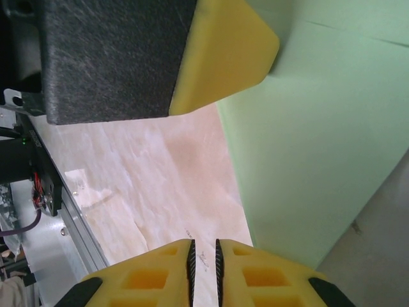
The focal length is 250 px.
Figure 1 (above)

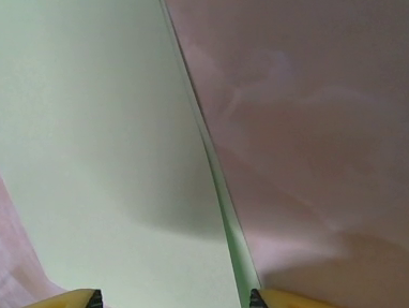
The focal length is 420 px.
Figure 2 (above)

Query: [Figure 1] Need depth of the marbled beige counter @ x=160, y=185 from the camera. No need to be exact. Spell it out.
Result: one hundred fifty-three millimetres
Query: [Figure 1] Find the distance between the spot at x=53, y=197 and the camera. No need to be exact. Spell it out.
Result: three hundred twenty-six millimetres
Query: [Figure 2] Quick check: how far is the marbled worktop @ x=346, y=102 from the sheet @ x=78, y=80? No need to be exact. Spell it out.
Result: sixty-three millimetres
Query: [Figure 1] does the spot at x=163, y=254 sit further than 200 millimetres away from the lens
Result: no
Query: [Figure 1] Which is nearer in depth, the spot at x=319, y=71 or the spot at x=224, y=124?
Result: the spot at x=319, y=71
